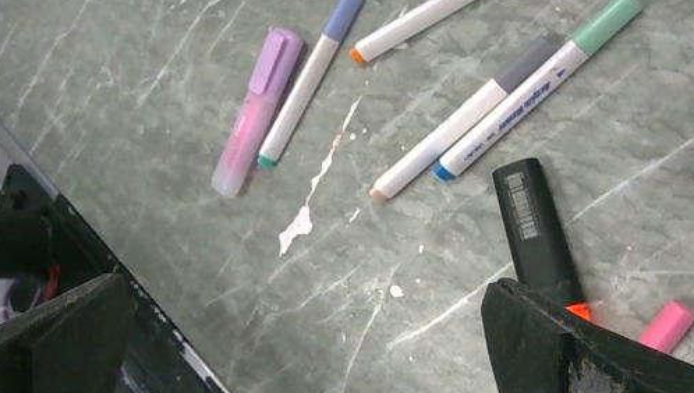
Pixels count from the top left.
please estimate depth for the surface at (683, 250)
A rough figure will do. 10 in
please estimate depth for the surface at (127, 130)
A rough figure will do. 20 in
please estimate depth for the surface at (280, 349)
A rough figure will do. 15 in
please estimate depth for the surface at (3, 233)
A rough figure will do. 19 in
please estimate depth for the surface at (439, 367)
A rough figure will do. 13 in
